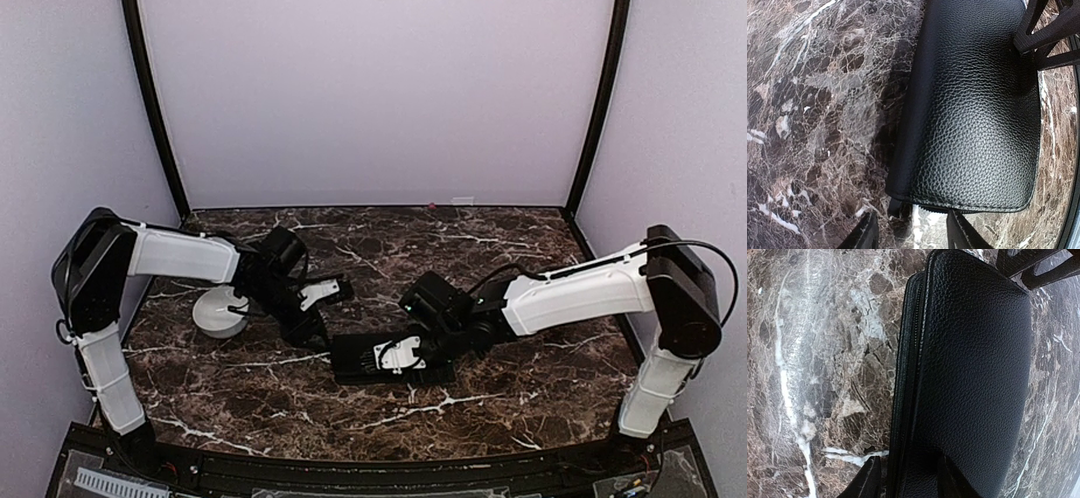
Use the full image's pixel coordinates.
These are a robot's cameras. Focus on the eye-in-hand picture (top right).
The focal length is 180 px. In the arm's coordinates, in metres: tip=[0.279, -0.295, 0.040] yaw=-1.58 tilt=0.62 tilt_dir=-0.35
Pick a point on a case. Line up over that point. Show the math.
Case: at (976, 104)
Going straight down, the gripper lands at: (904, 206)
Gap right in the picture ≈ 0.038 m
Gap up in the picture ≈ 0.066 m
Picture right, in the arm's axes = (cos(yaw), sin(yaw)) = (cos(-1.58), sin(-1.58)) = (-0.009, -1.000)
Picture up, in the arm's axes = (-sin(yaw), cos(yaw)) = (1.000, -0.009)
Move = gap right × picture right + gap up × picture up = 0.038 × (-0.009, -1.000) + 0.066 × (1.000, -0.009) = (0.066, -0.039) m
Goal = tip + move = (0.279, -0.295) + (0.066, -0.039) = (0.345, -0.334) m
Length of the move = √(0.066² + (-0.039)²) = 0.077 m
Already lined up (within 0.02 m)? 0.077 ≥ 0.02, so no
